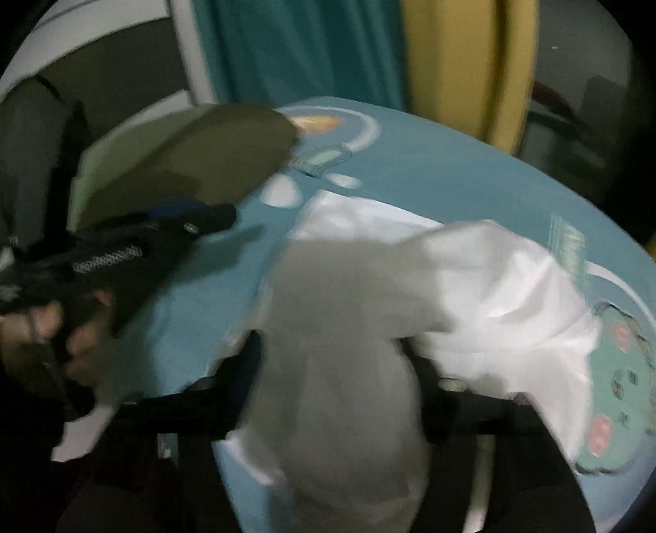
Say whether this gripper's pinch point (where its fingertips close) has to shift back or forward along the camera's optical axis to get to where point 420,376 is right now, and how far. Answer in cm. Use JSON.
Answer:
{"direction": "back", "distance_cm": 5.1}

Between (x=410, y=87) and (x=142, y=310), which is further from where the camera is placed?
(x=410, y=87)

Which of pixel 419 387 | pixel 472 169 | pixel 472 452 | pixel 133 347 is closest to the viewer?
pixel 472 452

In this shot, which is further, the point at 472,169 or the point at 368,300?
the point at 472,169

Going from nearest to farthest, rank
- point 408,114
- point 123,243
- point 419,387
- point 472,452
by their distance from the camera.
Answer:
point 472,452
point 419,387
point 123,243
point 408,114

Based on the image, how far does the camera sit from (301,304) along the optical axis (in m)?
0.175

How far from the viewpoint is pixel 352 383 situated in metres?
0.133

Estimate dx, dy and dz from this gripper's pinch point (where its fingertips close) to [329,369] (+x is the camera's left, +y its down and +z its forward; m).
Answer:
(-0.001, 0.021, 0.012)

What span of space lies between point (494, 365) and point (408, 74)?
54.5 centimetres

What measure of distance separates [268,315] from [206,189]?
161 mm

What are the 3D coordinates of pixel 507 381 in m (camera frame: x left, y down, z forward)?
(-0.114, 0.070, 0.117)

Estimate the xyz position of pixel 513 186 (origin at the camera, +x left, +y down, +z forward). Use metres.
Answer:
(-0.251, -0.112, 0.257)

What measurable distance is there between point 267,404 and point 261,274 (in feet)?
0.330

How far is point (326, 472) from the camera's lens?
0.105 meters

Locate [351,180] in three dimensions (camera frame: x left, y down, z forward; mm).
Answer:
(-28, -98, 264)

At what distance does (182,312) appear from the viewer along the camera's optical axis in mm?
181

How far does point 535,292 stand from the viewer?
14.8cm

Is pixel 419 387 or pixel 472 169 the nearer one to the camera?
pixel 419 387

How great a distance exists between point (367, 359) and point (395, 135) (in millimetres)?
332

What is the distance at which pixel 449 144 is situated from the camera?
1.049 feet

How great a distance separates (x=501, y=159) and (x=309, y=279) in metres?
0.358

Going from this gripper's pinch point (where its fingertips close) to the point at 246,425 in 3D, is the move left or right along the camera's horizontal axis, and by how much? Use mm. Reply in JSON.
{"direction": "left", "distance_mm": 50}

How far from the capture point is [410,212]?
0.736 ft

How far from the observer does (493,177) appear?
26.8cm

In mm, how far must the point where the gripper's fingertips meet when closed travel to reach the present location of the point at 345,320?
33

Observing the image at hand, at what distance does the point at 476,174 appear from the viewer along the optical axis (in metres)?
0.272

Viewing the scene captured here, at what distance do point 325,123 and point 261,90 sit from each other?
320 mm
